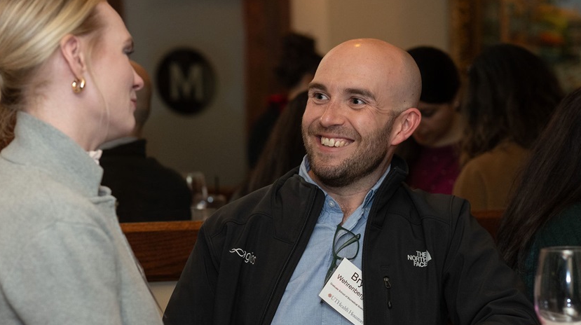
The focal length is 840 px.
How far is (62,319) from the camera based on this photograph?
4.07 ft

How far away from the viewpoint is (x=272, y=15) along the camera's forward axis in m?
6.74

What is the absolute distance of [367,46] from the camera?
2287 millimetres

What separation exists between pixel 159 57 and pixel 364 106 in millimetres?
5093

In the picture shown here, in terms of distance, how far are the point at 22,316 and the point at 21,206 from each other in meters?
0.17

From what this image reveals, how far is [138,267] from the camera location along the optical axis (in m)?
1.47

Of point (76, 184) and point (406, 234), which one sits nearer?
point (76, 184)

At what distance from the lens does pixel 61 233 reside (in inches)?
49.5

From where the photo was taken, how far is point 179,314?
80.6 inches

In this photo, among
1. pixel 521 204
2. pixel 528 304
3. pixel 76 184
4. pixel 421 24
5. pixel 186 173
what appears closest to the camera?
pixel 76 184

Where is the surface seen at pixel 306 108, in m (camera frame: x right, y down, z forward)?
(0.04, -0.15, 2.29)

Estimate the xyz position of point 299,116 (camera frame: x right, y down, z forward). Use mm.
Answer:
(33, -165, 3027)

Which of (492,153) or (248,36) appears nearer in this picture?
(492,153)

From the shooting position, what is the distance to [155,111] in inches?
282

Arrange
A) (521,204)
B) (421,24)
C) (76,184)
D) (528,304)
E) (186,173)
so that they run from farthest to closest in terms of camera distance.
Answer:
(186,173)
(421,24)
(521,204)
(528,304)
(76,184)

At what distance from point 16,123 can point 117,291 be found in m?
0.34

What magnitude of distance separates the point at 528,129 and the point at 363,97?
4.86 ft

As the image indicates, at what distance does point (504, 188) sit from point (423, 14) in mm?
2339

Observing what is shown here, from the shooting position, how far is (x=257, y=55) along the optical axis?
7065mm

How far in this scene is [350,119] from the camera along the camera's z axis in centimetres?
223

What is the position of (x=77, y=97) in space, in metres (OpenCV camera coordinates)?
(-0.36, -0.11, 1.40)

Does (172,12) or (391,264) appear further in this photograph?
(172,12)

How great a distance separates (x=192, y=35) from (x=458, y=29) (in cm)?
265
